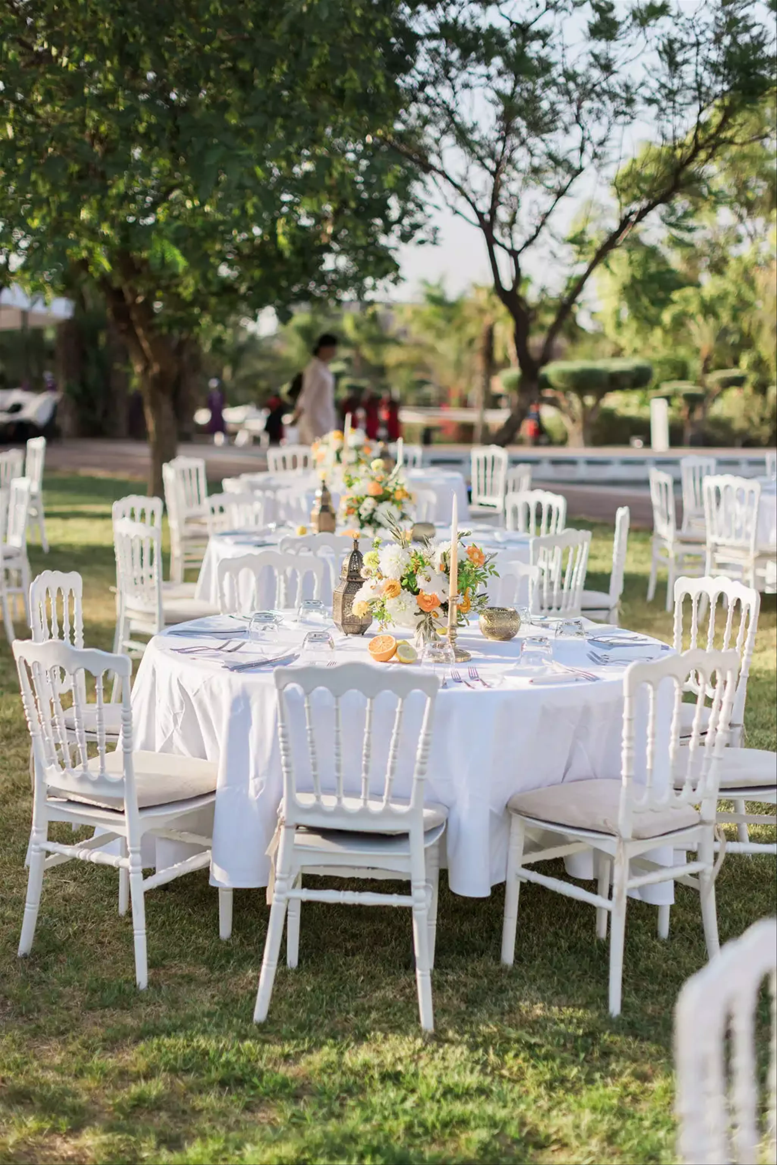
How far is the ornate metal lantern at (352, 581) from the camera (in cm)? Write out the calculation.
Edge pixels: (353, 540), (367, 629)
Real size ≈ 31.5 cm
Size in pixels = √((367 - 353)² + (629 - 540)²) = 90 px
Focal length ≈ 1350 px
Depth = focal length × real size / size in pixels = 1350 × 31.5 / 90 = 472.5 cm
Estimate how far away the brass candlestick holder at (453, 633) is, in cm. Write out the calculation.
Edge pixels: (450, 596), (465, 662)
Real size ≈ 22.1 cm
Size in pixels = √((465 - 450)² + (662 - 596)²) = 68 px
Depth = focal length × real size / size in pixels = 1350 × 22.1 / 68 = 438.8 cm
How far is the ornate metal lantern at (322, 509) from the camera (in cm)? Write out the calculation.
Edge pixels: (323, 479), (323, 532)
Real size ≈ 29.1 cm
Size in pixels = 532 - 479 = 53 px
Depth = focal length × real size / size in pixels = 1350 × 29.1 / 53 = 741.2 cm
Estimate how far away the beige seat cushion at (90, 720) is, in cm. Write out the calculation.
Edge pixels: (64, 720), (121, 720)
Real size ≈ 19.5 cm
Size in pixels = 121 - 64 = 57 px
Depth = focal length × real size / size in pixels = 1350 × 19.5 / 57 = 461.8 cm
